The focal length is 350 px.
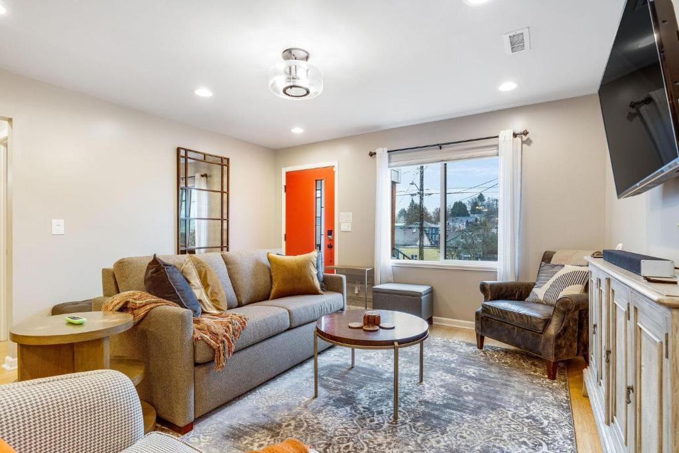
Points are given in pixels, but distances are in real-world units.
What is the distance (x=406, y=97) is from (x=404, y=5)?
151 centimetres

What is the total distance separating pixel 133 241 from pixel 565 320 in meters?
4.11

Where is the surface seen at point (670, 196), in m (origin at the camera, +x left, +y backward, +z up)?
(-1.55, -1.67, 0.14)

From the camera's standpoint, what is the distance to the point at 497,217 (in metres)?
3.99

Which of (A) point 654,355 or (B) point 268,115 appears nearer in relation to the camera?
(A) point 654,355

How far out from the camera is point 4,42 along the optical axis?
8.16ft

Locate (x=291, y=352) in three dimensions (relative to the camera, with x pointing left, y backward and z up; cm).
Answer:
(38, -278, -99)

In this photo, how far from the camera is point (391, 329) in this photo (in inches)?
92.0

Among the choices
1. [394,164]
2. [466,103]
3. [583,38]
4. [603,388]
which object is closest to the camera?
[603,388]

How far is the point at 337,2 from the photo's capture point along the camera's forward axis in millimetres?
2078

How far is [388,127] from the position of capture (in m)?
4.61

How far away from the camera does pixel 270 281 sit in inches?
135

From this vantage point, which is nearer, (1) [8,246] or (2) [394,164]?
(1) [8,246]

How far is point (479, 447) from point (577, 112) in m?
3.25

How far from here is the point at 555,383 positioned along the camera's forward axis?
2580 mm

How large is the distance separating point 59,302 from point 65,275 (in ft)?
0.80

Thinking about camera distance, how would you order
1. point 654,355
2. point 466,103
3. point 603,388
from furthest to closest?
point 466,103
point 603,388
point 654,355

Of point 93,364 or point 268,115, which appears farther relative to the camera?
point 268,115

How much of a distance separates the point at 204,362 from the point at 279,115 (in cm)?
289

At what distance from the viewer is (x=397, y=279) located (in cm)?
457

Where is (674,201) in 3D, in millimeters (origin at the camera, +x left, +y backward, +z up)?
(-1511, -1597, 111)

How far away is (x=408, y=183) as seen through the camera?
4.63m

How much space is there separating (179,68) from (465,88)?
2.54 metres
